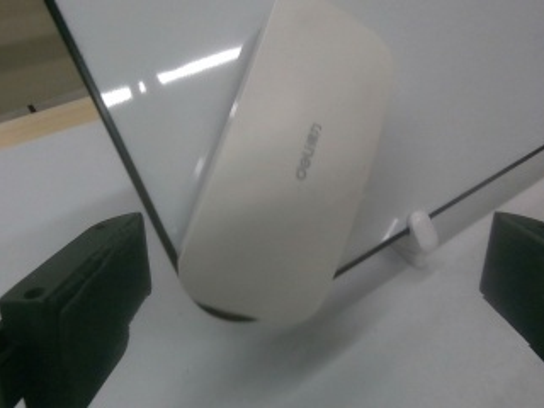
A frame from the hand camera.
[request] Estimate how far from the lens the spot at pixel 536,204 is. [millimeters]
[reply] 234 mm
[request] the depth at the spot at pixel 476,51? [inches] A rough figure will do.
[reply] 8 in
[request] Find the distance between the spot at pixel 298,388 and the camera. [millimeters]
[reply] 170 mm
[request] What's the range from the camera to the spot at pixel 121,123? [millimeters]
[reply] 143 mm
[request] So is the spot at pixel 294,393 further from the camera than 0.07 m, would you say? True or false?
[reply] true
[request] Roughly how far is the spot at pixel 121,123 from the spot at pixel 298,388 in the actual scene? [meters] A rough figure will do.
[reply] 0.14 m
